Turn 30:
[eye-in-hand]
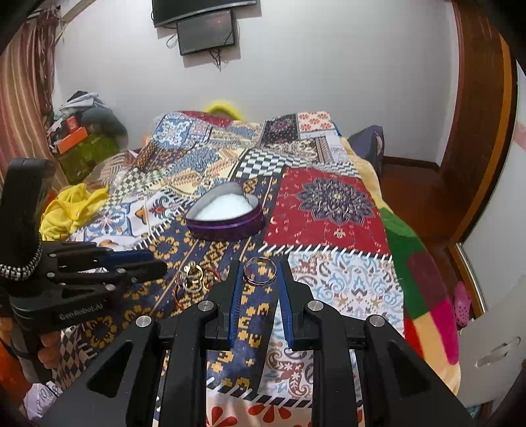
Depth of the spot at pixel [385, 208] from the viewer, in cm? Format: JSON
{"answer_cm": 27.0}
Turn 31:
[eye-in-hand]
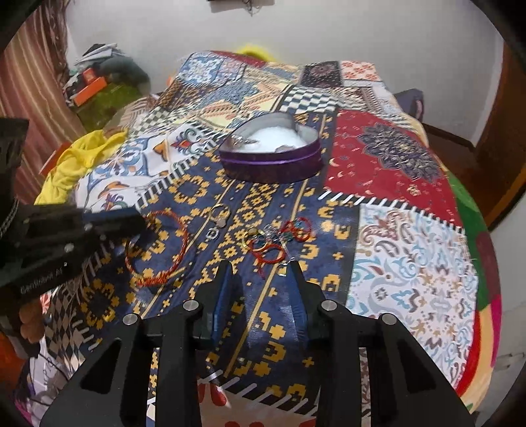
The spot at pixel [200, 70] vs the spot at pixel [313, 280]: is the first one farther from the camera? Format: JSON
{"answer": true}
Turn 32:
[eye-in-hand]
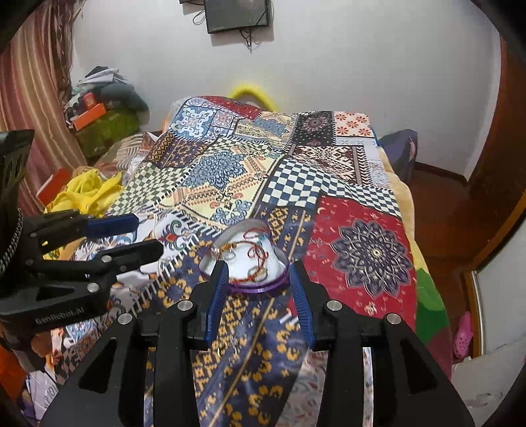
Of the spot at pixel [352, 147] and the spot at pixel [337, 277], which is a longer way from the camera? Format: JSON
{"answer": "spot at pixel [352, 147]"}
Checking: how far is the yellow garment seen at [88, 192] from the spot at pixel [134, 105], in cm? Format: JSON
{"answer_cm": 122.4}
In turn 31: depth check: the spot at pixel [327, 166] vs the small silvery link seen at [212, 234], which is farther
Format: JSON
{"answer": "spot at pixel [327, 166]"}
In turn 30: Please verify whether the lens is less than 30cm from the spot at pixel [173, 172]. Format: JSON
{"answer": false}
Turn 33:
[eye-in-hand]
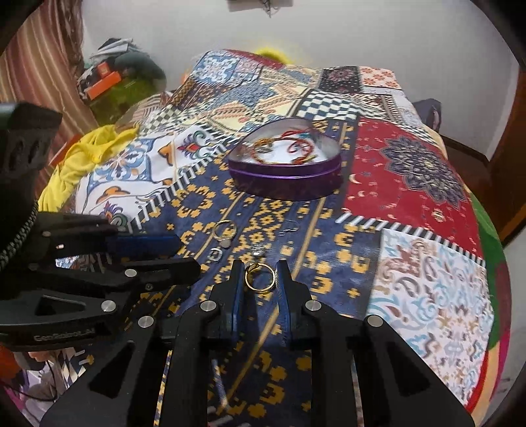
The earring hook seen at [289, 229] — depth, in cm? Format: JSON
{"answer_cm": 14.9}
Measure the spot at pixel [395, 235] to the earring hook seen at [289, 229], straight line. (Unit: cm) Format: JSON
{"answer_cm": 8.1}
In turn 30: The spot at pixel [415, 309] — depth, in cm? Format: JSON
{"answer_cm": 13.9}
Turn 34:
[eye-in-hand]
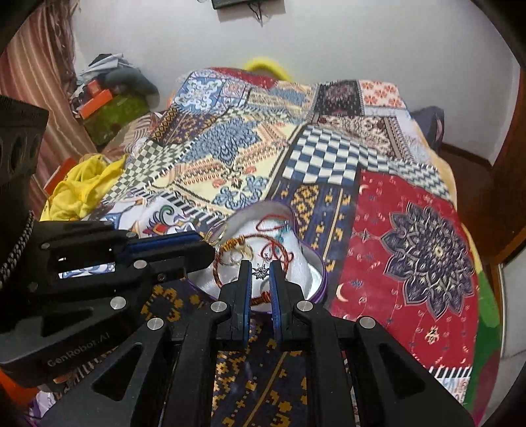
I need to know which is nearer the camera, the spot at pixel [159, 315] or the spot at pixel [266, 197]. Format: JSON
{"answer": "spot at pixel [159, 315]"}
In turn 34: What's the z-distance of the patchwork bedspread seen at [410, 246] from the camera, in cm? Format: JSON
{"answer_cm": 14.1}
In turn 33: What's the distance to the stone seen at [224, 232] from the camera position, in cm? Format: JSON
{"answer_cm": 16.0}
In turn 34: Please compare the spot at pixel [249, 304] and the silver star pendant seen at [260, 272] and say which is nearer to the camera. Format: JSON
{"answer": "spot at pixel [249, 304]"}
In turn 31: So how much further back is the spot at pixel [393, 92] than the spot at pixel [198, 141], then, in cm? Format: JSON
{"answer_cm": 75.9}
